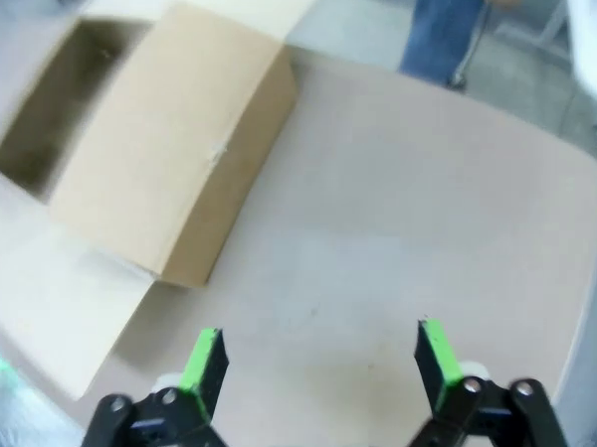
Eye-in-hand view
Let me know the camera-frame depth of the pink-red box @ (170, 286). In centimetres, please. Not found.
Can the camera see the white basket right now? No.
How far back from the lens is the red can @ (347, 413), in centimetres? Not found.
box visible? Yes.
